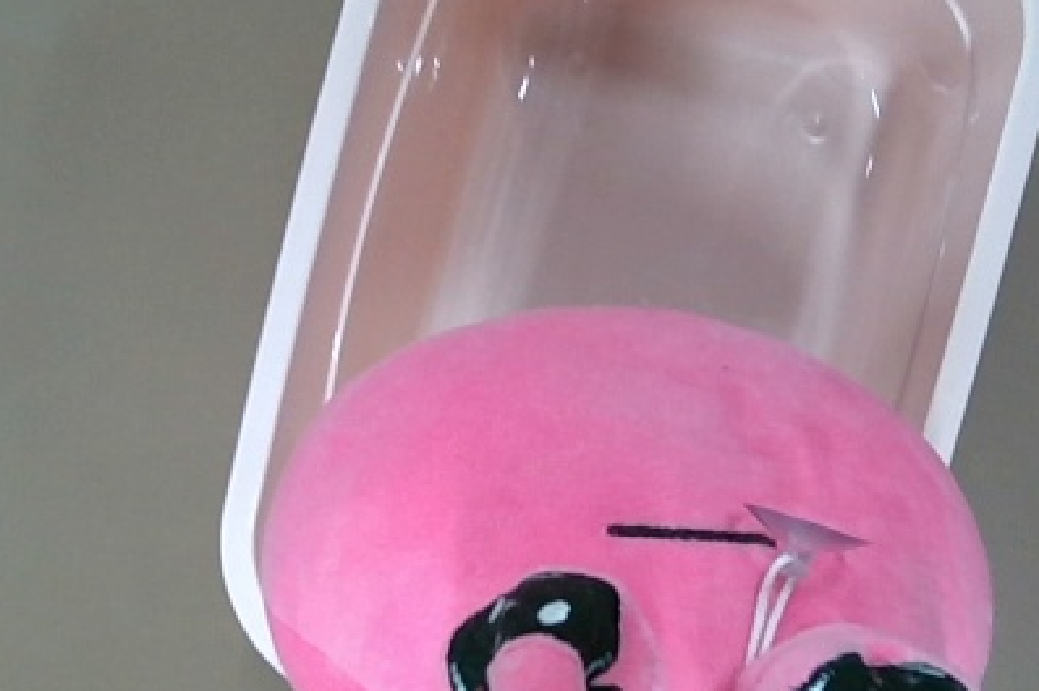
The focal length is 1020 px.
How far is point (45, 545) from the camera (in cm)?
50.6
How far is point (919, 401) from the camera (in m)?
0.354
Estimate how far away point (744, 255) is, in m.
0.471
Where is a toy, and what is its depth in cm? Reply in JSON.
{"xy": [647, 501], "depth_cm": 21.2}
